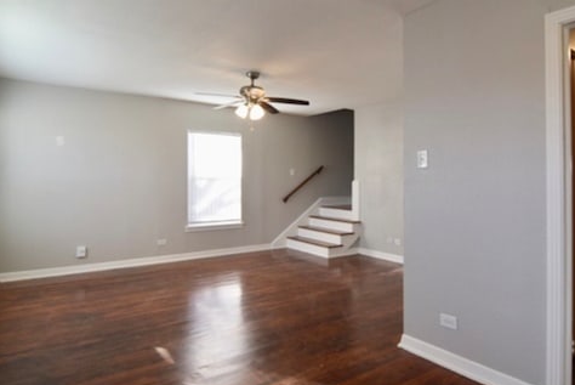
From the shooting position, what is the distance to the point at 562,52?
2009 millimetres

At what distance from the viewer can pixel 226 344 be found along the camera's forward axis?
120 inches

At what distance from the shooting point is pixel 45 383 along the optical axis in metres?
2.52

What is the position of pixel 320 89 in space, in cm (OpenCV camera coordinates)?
(47, -143, 526)

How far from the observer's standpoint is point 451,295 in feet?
8.49

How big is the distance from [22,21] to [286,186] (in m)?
4.90

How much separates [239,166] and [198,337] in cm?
397

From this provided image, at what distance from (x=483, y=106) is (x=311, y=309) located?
2.47m

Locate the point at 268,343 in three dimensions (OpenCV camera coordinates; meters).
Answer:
(-0.14, 1.18, 3.06)

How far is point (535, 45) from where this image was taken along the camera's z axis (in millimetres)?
2098

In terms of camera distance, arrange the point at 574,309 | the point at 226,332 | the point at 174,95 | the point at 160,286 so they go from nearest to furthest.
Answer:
the point at 574,309, the point at 226,332, the point at 160,286, the point at 174,95

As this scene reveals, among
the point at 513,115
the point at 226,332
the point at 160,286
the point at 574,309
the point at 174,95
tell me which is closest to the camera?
the point at 513,115

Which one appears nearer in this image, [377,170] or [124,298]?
[124,298]

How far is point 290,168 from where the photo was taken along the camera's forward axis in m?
7.39

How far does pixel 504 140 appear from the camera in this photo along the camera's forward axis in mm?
2254

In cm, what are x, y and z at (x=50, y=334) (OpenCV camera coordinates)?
(-194, 116, 330)

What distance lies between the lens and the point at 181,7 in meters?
2.80

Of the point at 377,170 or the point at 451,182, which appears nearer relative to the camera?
the point at 451,182

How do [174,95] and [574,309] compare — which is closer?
[574,309]

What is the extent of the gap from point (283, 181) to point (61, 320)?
4.39 metres

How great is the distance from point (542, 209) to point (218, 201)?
526 centimetres

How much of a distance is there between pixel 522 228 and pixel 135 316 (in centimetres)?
332

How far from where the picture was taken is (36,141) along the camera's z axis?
16.9ft
